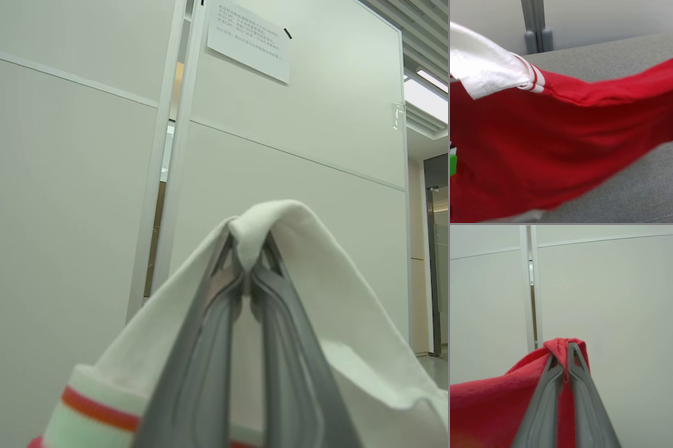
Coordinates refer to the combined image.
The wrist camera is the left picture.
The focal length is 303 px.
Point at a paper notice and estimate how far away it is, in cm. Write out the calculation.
Position in the image: (248, 41)
Edges: (207, 18), (289, 57)
Size in pixels = √((289 − 207)² + (57 − 18)²) = 91 px
True size ≈ 29.0 cm
Distance from the camera = focal length × true size / size in pixels = 303 × 29.0 / 91 = 96.6 cm
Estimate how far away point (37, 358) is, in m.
0.585
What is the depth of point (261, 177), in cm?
88.8
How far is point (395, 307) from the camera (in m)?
1.120
